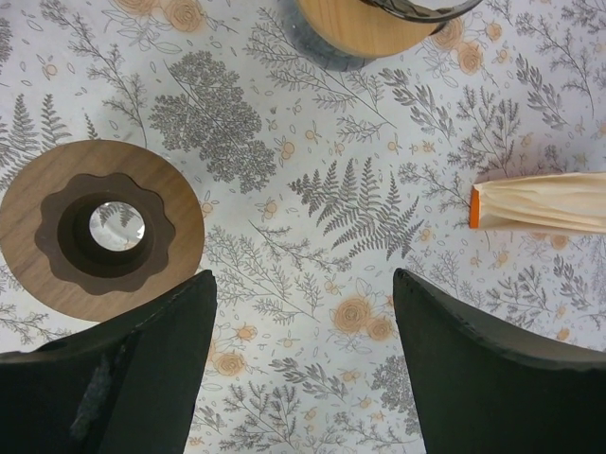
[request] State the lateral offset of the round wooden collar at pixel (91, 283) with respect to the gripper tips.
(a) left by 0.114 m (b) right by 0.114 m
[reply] a
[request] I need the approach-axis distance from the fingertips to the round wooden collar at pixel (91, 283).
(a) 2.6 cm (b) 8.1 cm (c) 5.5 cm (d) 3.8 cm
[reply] a
